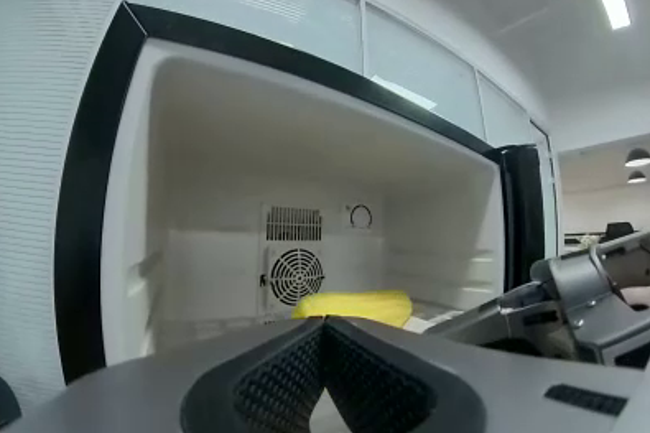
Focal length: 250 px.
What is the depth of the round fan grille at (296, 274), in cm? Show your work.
Real size ≈ 7.8 cm
Opposite edges: (271, 289), (320, 261)
Size in the image = √((320 − 271)² + (289 − 261)²) = 56 px
Distance = focal length × real size / size in the image = 250 × 7.8 / 56 = 34.8 cm
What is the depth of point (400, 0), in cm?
131.8
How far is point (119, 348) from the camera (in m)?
0.080
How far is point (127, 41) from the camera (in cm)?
8.6
